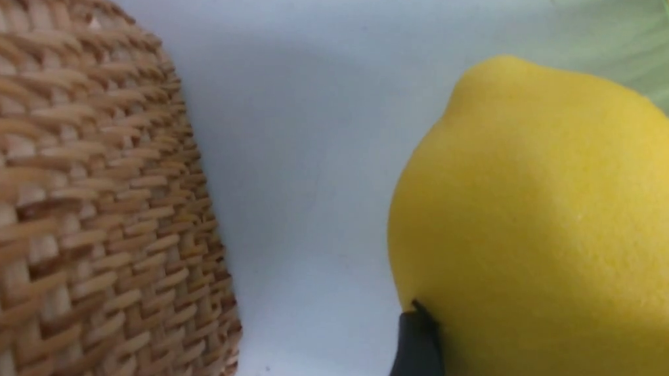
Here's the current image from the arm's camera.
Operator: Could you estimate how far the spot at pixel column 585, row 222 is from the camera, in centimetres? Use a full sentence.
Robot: The spot at pixel column 585, row 222 is at a depth of 10.3 cm.
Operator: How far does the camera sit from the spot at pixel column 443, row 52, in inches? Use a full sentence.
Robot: The distance from the camera to the spot at pixel column 443, row 52 is 6.1 in.
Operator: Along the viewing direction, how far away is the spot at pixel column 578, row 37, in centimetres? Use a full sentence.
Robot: The spot at pixel column 578, row 37 has a depth from the camera of 14.6 cm.
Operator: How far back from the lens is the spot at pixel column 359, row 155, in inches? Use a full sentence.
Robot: The spot at pixel column 359, row 155 is at a depth of 6.1 in.
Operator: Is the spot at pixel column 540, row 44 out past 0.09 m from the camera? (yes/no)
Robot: Yes
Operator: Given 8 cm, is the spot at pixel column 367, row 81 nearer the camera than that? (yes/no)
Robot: No
